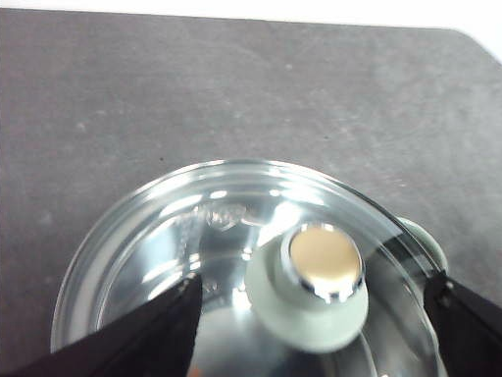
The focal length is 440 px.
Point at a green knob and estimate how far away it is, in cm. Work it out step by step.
Pixel: (313, 280)
Endpoints: (282, 234), (339, 349)
Size in the image = √((339 - 282)² + (349 - 234)²) = 128 px
True size ≈ 6.5 cm
Depth = focal length · true size / size in the image = 440 · 6.5 / 128 = 22.3 cm
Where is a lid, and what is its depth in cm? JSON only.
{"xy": [190, 265], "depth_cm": 30.5}
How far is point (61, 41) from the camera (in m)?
0.546
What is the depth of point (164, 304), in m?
0.107
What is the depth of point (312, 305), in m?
0.219
